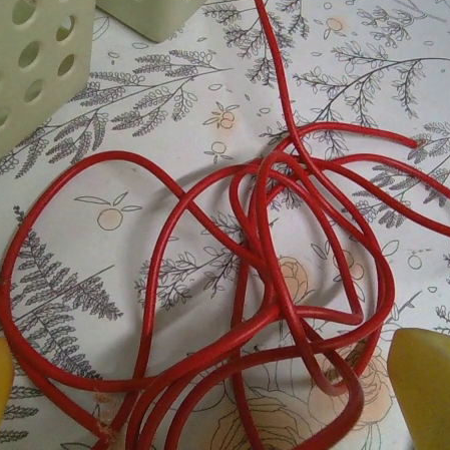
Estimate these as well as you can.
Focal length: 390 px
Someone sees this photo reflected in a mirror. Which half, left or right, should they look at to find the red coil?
right

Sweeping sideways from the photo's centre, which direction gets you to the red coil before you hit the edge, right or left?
left

